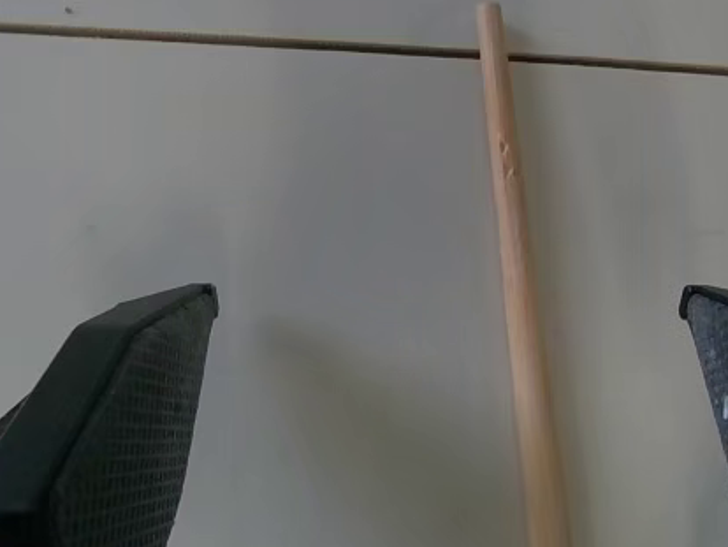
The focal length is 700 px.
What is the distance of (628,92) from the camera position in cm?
14.3

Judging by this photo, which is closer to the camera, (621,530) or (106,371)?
(106,371)

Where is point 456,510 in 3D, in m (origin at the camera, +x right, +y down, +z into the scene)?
(0.015, 0.040, 0.116)

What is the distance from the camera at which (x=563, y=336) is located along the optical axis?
12.7cm

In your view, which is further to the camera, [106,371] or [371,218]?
[371,218]

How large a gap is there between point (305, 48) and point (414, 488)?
0.08 m

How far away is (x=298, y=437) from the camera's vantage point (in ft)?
0.37

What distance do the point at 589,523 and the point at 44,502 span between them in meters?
0.10

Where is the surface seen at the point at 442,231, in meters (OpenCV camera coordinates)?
(0.014, -0.008, 0.125)

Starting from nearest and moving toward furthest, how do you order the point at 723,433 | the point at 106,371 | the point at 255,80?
the point at 106,371 → the point at 723,433 → the point at 255,80

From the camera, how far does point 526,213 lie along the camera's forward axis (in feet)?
0.41

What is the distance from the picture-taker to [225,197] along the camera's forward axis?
119mm

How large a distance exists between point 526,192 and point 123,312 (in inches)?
3.16

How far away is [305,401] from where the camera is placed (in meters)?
0.11

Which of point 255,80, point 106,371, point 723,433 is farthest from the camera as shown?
point 255,80

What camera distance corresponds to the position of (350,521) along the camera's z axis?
0.11 metres

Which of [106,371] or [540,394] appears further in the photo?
[540,394]

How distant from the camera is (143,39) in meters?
0.12

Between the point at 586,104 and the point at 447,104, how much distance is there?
3.1cm

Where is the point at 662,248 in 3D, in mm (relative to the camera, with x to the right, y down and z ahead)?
(60, -5, 137)

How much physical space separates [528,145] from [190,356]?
78 millimetres

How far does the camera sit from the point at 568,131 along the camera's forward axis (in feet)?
0.45

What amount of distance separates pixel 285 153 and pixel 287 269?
0.069ft
